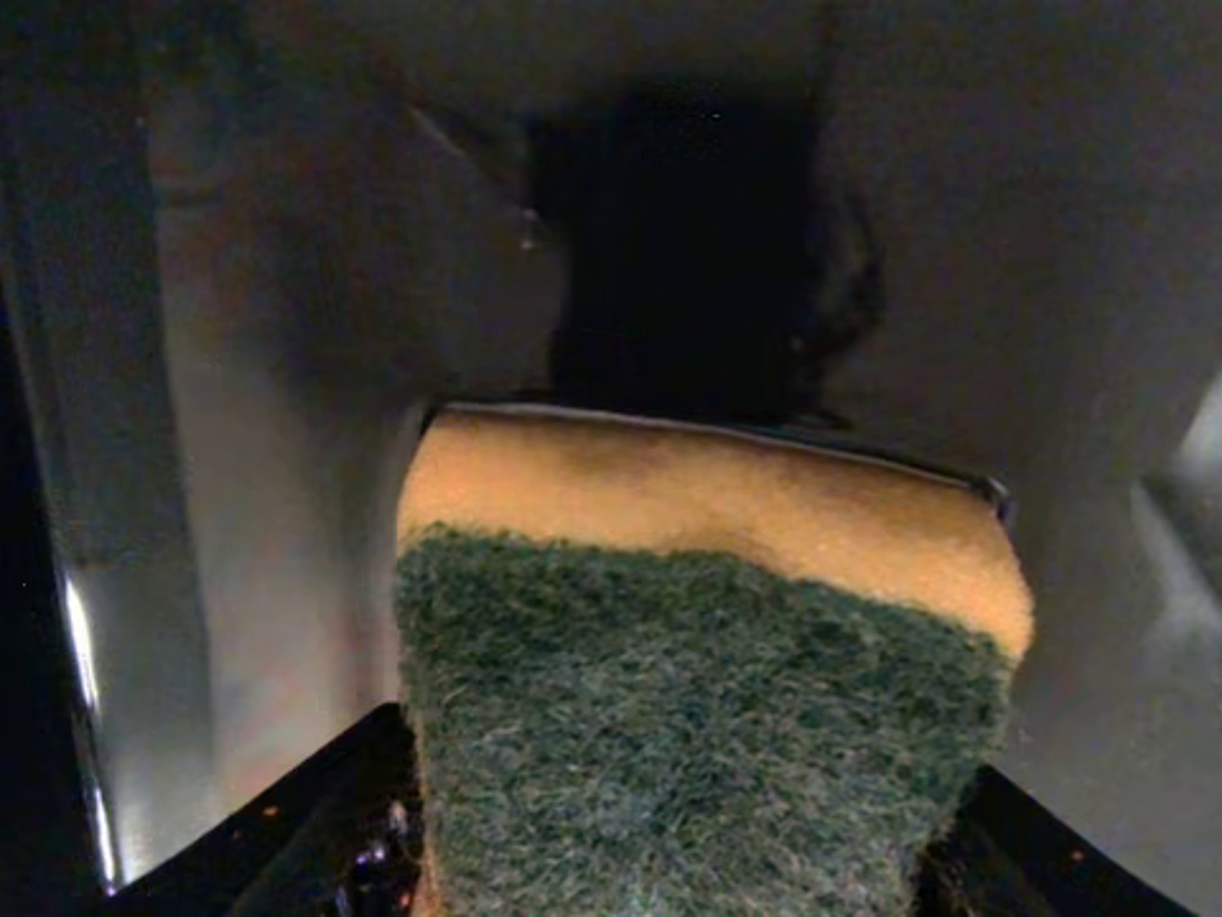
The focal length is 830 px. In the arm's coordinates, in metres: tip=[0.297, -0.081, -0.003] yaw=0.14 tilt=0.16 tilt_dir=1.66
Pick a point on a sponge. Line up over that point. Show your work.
Sponge: at (693, 640)
Spot straight below the gripper: (640, 752)
Gap right in the picture ≈ 0.005 m
Gap up in the picture ≈ 0.027 m
Picture right, in the arm's axes = (cos(yaw), sin(yaw)) = (cos(0.14), sin(0.14)) = (0.990, 0.140)
Picture up, in the arm's axes = (-sin(yaw), cos(yaw)) = (-0.140, 0.990)
Move = gap right × picture right + gap up × picture up = 0.005 × (0.990, 0.140) + 0.027 × (-0.140, 0.990) = (0.001, 0.027) m
Target = tip + move = (0.297, -0.081) + (0.001, 0.027) = (0.298, -0.054) m
Distance to move = √(0.001² + 0.027²) = 0.027 m
Lined up to begin with (within 0.02 m)? 0.027 ≥ 0.02, so no
